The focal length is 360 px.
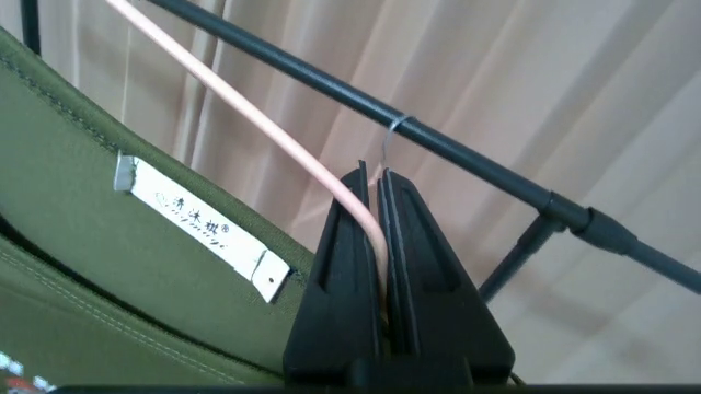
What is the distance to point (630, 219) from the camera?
525 mm

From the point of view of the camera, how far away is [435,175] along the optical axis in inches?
22.91

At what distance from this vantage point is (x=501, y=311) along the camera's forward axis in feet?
2.251

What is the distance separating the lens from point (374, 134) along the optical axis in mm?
578

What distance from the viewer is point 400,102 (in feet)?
1.682
